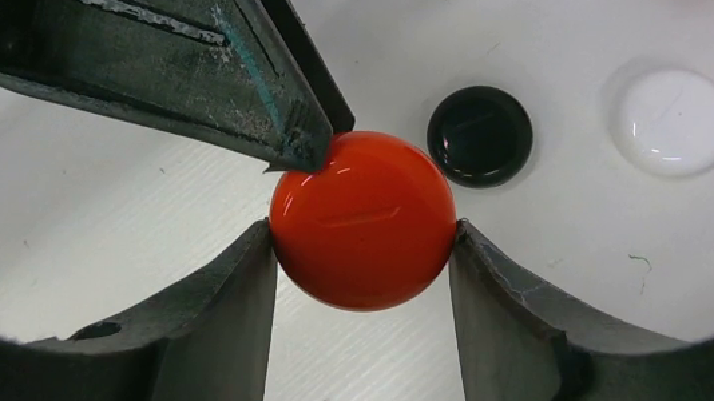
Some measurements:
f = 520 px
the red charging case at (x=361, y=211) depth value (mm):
127
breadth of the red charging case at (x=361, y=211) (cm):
4.6
